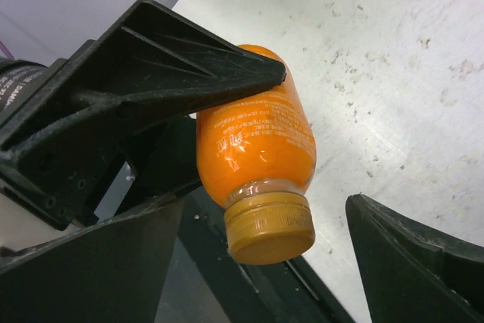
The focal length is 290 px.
Distance, please: fingertips to the bottle located at x=255, y=139. (Unit: centimetres) Just the number.

3.4

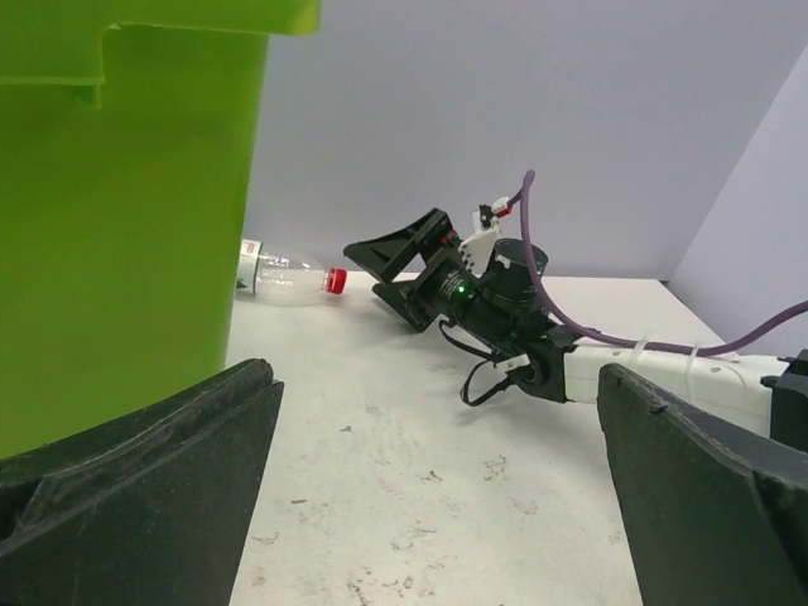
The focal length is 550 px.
Distance, please: fingertips to the tall lime-green plastic bin located at x=89, y=97. (Unit: centimetres) Just the number.

15.9

